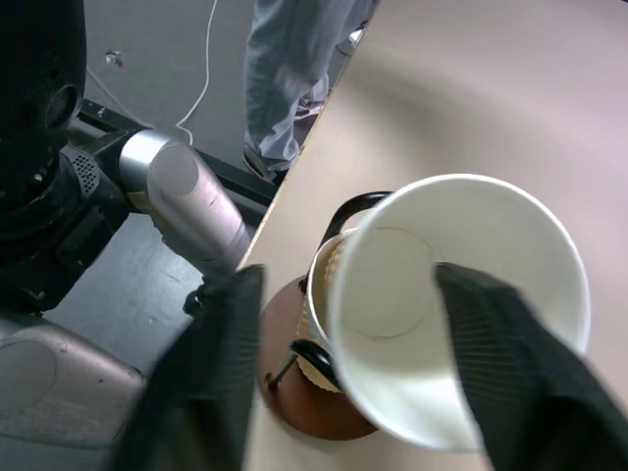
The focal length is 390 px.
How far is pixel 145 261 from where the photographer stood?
1035 millimetres

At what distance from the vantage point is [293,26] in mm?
814

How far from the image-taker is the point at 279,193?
0.966ft

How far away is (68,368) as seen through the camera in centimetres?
36.4

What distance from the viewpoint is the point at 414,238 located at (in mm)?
156

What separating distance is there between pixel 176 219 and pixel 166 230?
0.128ft

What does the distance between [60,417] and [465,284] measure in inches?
16.51

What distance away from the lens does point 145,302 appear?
990mm

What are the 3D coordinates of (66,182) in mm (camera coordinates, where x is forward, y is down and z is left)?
(347, -49, 218)

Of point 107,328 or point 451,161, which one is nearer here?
point 451,161

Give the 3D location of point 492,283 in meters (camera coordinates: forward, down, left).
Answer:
(0.085, 0.010, -0.041)

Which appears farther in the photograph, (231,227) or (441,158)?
(231,227)

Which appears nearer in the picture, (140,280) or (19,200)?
(19,200)

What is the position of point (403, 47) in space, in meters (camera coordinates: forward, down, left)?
(0.396, -0.195, -0.100)

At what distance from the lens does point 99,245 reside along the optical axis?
0.40 meters

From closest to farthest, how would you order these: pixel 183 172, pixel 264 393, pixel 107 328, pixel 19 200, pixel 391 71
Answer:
pixel 264 393 < pixel 19 200 < pixel 391 71 < pixel 183 172 < pixel 107 328

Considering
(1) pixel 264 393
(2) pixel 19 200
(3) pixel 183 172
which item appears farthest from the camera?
(3) pixel 183 172

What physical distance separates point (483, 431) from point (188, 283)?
1021mm

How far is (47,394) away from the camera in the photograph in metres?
0.35

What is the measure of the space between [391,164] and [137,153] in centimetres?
27.9

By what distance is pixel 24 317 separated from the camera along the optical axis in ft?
1.15

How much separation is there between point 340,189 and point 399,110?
11.0 cm

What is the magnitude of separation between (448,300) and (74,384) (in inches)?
15.73
